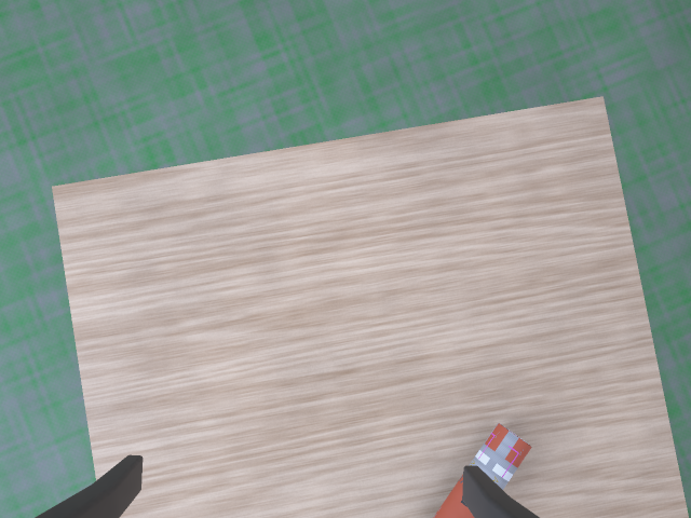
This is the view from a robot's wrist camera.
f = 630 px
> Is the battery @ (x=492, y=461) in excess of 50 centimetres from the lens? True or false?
false
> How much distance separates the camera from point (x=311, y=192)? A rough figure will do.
31 centimetres
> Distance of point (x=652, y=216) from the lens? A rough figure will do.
31 centimetres
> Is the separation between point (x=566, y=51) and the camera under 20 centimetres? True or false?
false
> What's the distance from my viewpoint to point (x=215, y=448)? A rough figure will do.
30 centimetres
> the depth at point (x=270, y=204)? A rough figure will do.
31 centimetres
